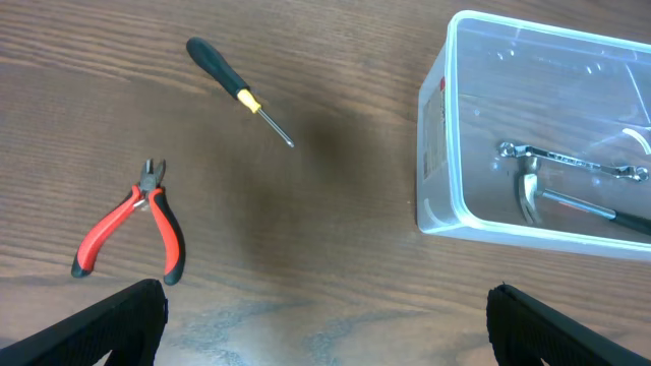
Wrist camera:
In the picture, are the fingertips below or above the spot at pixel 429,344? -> In the picture, the fingertips are above the spot at pixel 429,344.
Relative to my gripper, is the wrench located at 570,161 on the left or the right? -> Looks like right.
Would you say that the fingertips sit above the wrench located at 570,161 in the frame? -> No.
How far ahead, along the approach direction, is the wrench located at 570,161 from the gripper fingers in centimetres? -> 26.3 cm along the approach axis.
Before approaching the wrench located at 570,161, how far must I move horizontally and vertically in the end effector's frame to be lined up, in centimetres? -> It's 26.5 cm to the right and 6.4 cm down.
